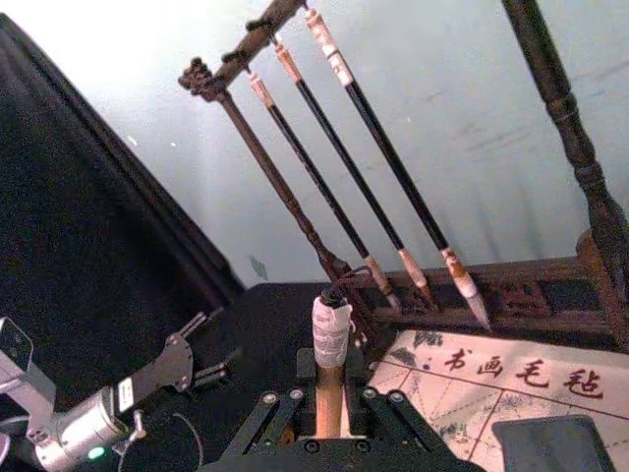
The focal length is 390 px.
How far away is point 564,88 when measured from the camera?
18.7 cm

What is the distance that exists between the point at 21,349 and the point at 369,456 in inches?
14.77

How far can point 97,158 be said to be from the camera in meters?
0.897

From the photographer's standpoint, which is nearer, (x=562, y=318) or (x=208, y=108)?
(x=562, y=318)

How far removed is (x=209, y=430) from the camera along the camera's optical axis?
21.35 inches

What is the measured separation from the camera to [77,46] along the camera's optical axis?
0.769m

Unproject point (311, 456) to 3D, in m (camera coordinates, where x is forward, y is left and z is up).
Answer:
(0.095, 0.000, -0.055)

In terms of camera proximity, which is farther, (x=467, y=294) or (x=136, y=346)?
(x=136, y=346)

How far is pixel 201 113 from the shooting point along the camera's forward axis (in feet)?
2.101

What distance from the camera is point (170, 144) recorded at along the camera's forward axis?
78.2cm

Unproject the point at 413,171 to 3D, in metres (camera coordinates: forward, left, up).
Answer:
(0.426, -0.111, 0.071)

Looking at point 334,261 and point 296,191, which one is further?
point 296,191

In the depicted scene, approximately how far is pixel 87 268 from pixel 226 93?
0.699 metres

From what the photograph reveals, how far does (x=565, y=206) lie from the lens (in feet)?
1.110

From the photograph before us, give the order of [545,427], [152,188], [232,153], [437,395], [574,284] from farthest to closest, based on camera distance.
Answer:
1. [152,188]
2. [232,153]
3. [437,395]
4. [574,284]
5. [545,427]

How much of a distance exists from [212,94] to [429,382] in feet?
1.115

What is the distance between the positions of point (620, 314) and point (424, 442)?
174mm

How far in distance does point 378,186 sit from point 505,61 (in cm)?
20.3

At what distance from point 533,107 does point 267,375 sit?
464mm

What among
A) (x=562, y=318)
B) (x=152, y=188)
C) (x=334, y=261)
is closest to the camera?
(x=562, y=318)

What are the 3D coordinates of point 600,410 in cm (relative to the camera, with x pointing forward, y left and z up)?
(25.8, -19.4, -11.7)

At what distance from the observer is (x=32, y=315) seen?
811 mm

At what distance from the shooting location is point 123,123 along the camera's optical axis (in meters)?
0.866
